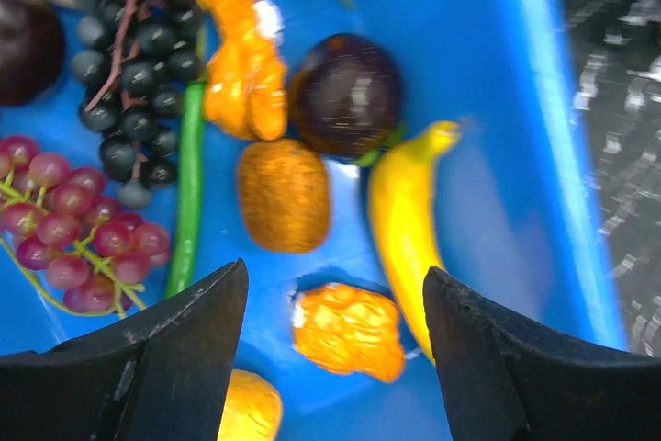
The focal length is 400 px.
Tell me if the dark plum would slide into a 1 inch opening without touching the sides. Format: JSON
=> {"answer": false}
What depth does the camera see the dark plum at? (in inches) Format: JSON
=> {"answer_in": 7.3}
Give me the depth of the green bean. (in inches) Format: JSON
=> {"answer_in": 8.9}
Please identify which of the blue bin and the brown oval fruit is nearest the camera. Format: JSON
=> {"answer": "blue bin"}
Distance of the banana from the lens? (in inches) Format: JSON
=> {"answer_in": 8.8}
